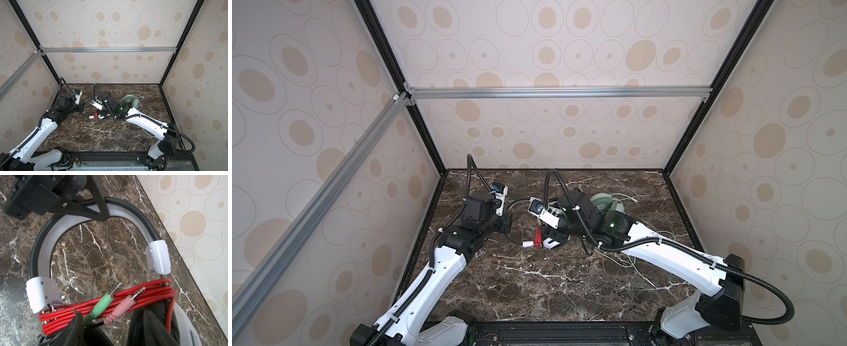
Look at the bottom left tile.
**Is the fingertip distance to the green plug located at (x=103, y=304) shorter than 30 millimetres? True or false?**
true

